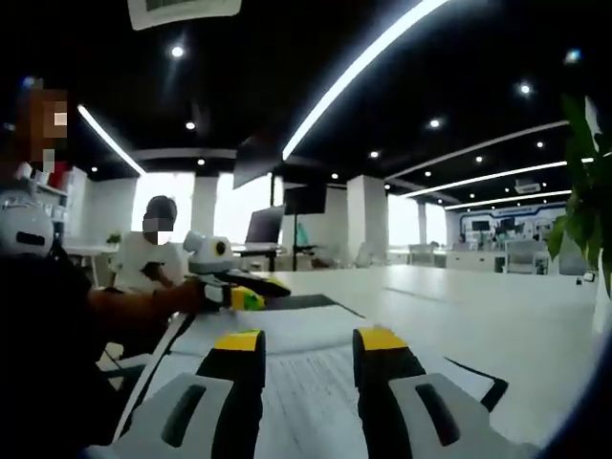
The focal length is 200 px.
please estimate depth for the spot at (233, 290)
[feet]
I'd estimate 0.8 feet.
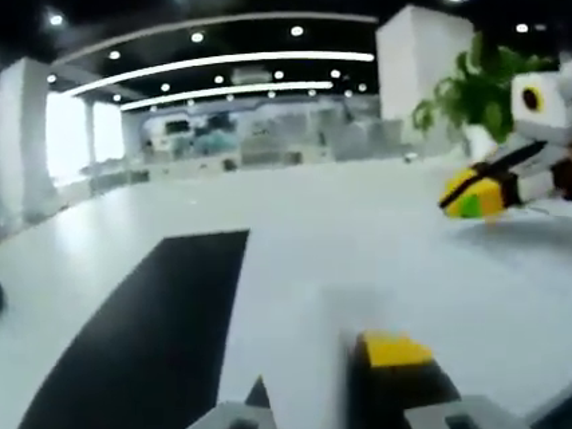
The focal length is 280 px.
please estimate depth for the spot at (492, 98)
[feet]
I'd estimate 1.5 feet.
